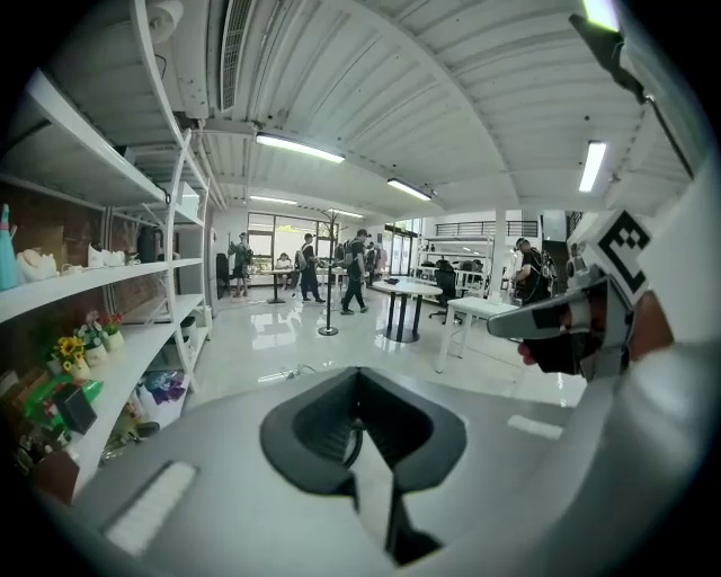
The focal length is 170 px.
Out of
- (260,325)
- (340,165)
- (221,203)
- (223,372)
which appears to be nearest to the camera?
(223,372)

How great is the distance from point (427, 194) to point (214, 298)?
4526 mm

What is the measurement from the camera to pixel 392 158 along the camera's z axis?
246.1 centimetres

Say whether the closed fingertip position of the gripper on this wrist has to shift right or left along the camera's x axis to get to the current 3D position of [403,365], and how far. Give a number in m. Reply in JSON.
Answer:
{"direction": "right", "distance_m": 0.463}

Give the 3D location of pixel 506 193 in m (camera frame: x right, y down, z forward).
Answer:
(3.236, -2.133, 2.754)

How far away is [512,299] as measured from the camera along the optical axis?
13.649 ft

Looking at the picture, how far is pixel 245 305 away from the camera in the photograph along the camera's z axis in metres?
3.24

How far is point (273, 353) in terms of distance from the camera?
5.604ft

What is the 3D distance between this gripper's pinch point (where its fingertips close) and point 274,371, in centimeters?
166.9

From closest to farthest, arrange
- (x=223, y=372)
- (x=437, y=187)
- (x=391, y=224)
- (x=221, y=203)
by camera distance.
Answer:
(x=223, y=372) → (x=437, y=187) → (x=221, y=203) → (x=391, y=224)

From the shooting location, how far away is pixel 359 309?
3697 mm

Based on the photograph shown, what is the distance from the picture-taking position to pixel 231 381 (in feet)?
3.78

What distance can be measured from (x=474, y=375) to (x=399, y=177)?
3.58 m

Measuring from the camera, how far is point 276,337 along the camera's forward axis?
6.818 feet

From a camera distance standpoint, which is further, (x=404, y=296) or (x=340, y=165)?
(x=340, y=165)

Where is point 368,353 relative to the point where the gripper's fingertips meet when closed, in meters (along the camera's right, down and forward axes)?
(0.108, 0.675, 1.786)

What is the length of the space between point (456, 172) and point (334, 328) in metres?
3.53

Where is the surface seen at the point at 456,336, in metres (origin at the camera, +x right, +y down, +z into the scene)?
(1.561, 0.738, 2.460)

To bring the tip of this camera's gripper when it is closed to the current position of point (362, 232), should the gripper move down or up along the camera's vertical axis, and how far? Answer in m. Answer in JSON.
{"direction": "up", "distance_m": 1.162}

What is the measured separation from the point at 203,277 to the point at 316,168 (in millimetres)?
2828

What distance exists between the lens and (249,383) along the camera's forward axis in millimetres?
1184

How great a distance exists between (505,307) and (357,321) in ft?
7.05

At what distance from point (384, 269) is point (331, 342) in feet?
13.32

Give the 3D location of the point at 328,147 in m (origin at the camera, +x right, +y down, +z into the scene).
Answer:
(-0.474, -2.232, 2.179)

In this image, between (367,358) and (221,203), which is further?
(221,203)

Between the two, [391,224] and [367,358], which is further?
[391,224]

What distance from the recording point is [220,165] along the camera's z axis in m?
2.37
